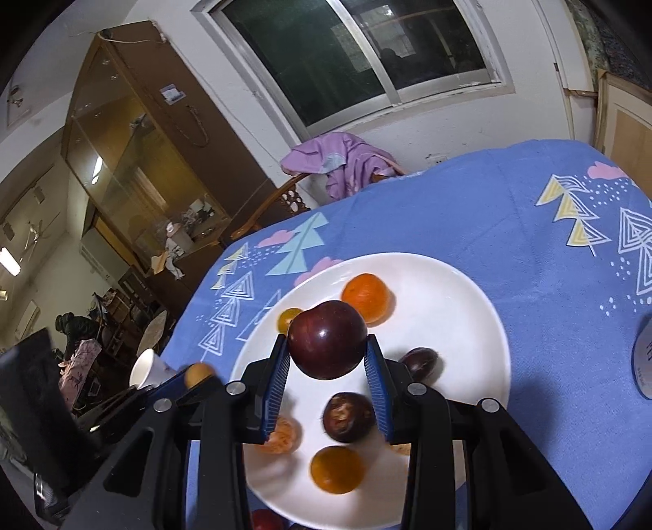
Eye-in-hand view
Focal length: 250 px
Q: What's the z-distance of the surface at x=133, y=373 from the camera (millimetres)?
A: It's roughly 285 mm from the lens.
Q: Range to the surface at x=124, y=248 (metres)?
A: The surface at x=124, y=248 sits about 3.115 m away.
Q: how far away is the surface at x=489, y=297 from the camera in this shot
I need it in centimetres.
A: 19.6 cm or so.
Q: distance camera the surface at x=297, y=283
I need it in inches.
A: That's 14.1 in.
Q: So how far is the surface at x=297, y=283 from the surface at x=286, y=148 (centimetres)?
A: Somewhere around 111.9 cm.
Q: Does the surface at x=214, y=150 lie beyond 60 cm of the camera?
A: yes
